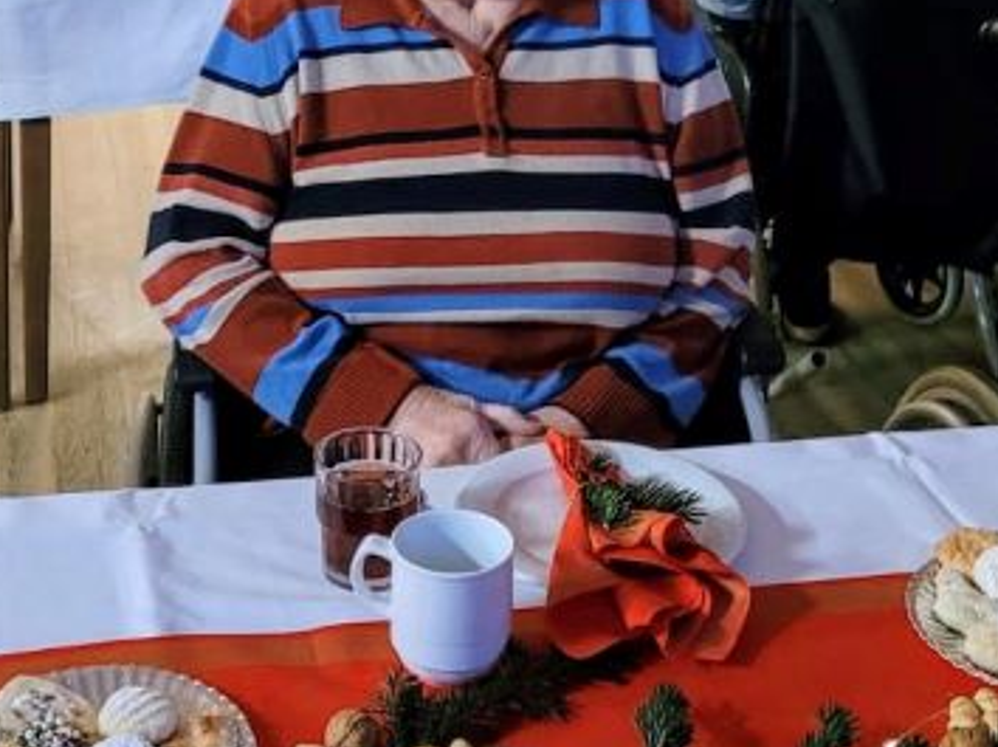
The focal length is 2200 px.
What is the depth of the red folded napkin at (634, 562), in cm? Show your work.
Edge pixels: (581, 438), (581, 657)
Real span ~ 12.7 cm
Apparent span = 657 - 438 = 219 px
Depth = focal length * real span / apparent span = 2200 * 12.7 / 219 = 127.6 cm
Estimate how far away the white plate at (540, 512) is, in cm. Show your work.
Edge pixels: (453, 499), (747, 527)
Real span ~ 18.9 cm
Apparent span = sqrt((747 - 453)**2 + (527 - 499)**2) = 295 px
Depth = focal length * real span / apparent span = 2200 * 18.9 / 295 = 140.9 cm
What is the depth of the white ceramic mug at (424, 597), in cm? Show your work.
Edge pixels: (431, 508), (431, 685)
Real span ~ 9.7 cm
Apparent span = 685 - 508 = 177 px
Depth = focal length * real span / apparent span = 2200 * 9.7 / 177 = 120.6 cm
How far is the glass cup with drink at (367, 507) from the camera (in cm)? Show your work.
Edge pixels: (354, 429), (354, 588)
Real span ~ 9.7 cm
Apparent span = 588 - 429 = 159 px
Depth = focal length * real span / apparent span = 2200 * 9.7 / 159 = 134.2 cm
